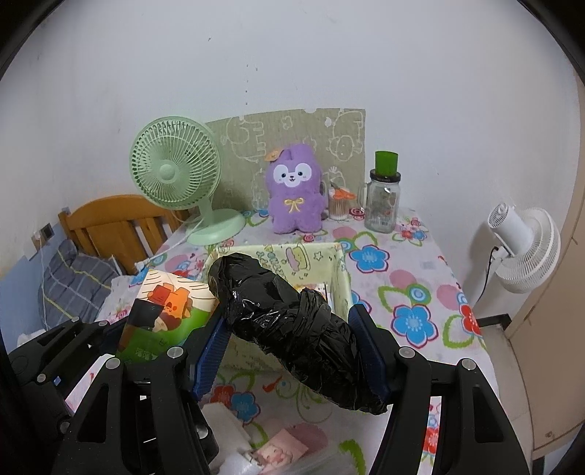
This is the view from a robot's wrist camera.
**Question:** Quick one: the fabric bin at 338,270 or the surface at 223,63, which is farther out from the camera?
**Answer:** The surface at 223,63

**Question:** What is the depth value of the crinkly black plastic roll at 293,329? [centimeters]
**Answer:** Approx. 9.2 centimeters

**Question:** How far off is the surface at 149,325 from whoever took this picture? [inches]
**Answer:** Approx. 4.2 inches

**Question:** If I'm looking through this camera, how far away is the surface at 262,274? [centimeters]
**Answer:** Approx. 11.1 centimeters

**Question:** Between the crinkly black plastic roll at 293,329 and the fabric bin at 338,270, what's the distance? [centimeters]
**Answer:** Approx. 20.5 centimeters

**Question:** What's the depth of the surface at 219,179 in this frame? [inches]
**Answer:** Approx. 17.3 inches

